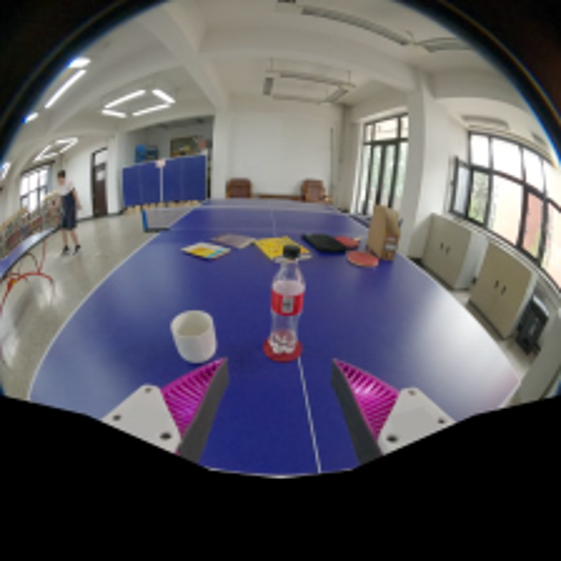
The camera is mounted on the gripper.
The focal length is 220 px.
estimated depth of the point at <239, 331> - 0.54 metres.
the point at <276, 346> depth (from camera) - 0.47 metres.
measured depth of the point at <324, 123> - 5.31 metres.
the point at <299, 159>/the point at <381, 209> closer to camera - The point at <381, 209>.
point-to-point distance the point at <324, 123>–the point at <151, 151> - 6.43 metres.
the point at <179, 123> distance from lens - 6.00 metres.
